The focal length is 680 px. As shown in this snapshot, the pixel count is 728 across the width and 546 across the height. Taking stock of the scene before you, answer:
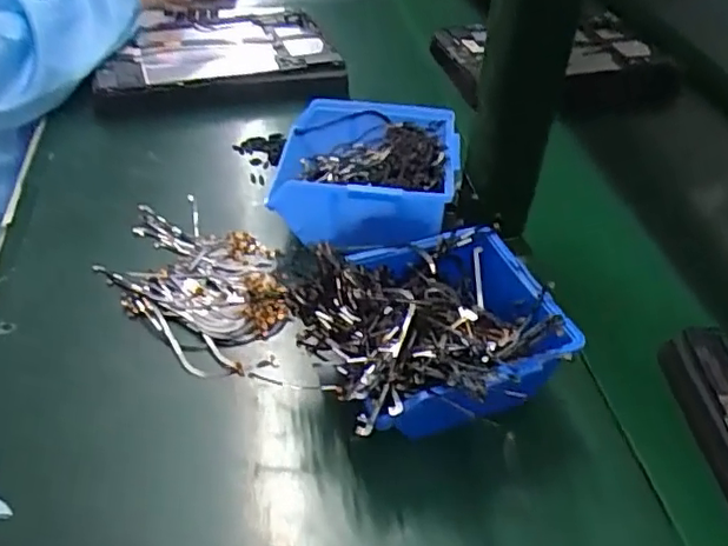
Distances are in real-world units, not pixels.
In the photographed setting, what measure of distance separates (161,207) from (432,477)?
309 millimetres

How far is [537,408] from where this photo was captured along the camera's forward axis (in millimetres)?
413

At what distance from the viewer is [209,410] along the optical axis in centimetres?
40.6

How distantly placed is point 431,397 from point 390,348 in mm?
37

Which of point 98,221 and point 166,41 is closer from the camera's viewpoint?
point 98,221

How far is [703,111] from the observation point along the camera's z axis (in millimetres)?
768

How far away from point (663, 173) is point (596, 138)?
0.412 feet

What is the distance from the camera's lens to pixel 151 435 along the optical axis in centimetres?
39.9

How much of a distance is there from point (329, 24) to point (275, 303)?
736 mm

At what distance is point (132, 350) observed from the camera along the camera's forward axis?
0.440m

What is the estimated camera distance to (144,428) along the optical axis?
402 mm

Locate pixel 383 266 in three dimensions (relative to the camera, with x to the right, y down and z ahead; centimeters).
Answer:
(1.2, -0.4, 42.4)

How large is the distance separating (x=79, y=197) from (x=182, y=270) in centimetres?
12.3

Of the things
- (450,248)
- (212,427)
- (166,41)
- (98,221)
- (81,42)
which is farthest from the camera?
(166,41)

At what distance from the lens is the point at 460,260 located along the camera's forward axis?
1.455 ft

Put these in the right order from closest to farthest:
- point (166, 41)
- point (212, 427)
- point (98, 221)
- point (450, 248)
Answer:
point (212, 427), point (450, 248), point (98, 221), point (166, 41)

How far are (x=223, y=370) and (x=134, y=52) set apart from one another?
0.416 meters

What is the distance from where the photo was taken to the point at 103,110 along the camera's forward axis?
63.3 centimetres

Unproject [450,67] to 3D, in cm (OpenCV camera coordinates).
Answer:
(10.4, -24.6, 81.6)

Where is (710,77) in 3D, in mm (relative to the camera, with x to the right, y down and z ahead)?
(397, -224, 780)

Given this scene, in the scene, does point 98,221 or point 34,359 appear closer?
point 34,359

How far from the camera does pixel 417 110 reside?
1.823ft

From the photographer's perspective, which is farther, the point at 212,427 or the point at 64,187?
the point at 64,187
